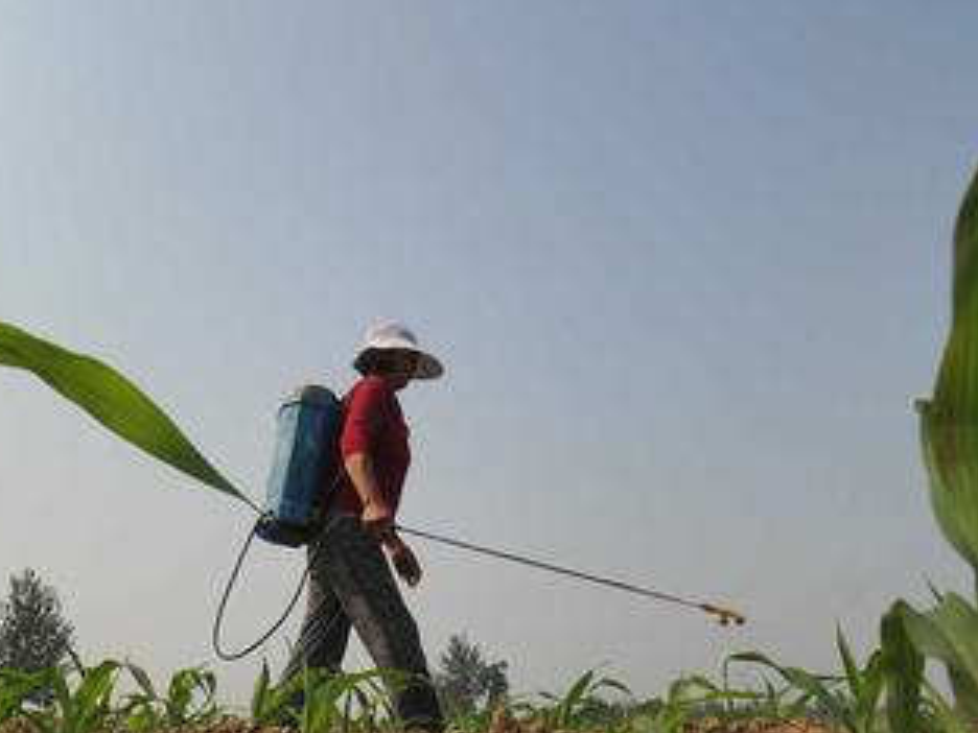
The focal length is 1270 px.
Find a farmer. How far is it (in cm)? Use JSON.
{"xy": [371, 534], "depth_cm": 483.4}
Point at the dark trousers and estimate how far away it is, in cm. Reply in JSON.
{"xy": [371, 618], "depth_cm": 469.5}
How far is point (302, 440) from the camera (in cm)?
512.4
